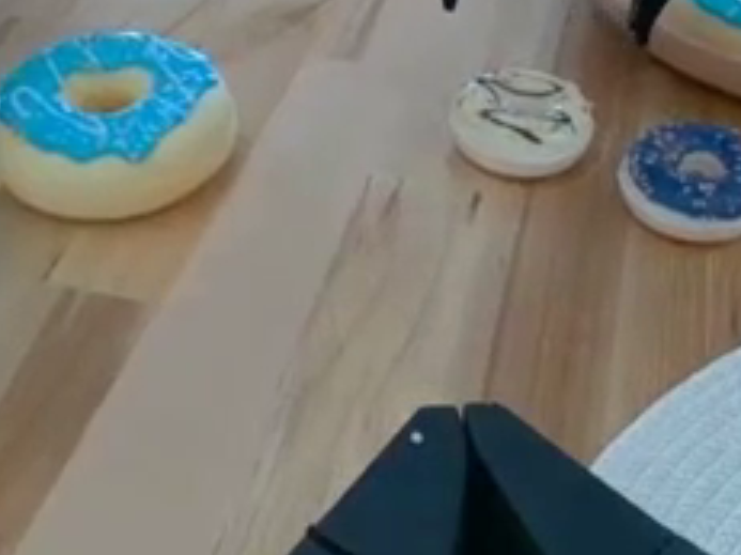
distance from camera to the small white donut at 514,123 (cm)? Roughly 34.3 cm.
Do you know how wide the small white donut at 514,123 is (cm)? Roughly 4.7 cm.
